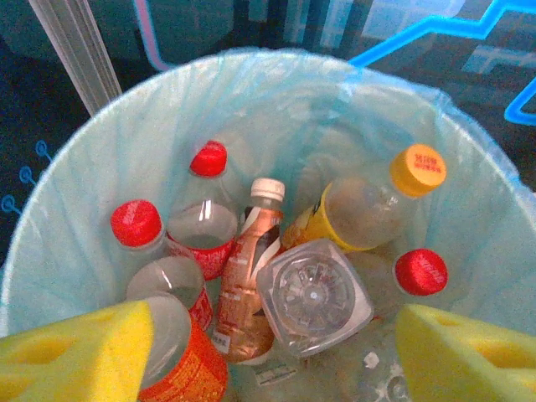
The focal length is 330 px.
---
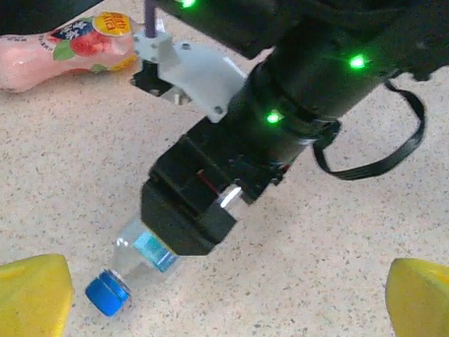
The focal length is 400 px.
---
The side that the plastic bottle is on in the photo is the left.
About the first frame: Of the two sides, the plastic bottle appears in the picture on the right.
